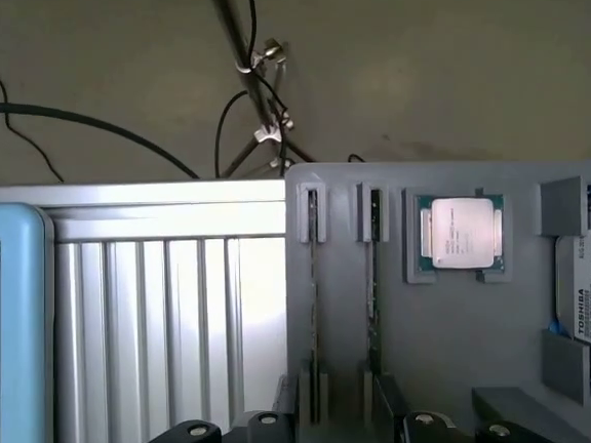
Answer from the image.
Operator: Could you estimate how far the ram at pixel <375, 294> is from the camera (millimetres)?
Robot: 244 mm
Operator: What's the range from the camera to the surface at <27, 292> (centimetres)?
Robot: 22.8 cm
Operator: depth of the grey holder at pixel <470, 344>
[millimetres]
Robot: 250 mm
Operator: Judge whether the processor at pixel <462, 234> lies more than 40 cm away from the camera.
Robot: No
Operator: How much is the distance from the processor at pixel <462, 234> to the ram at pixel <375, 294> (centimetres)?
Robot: 6.4 cm
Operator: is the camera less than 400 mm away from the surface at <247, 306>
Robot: Yes
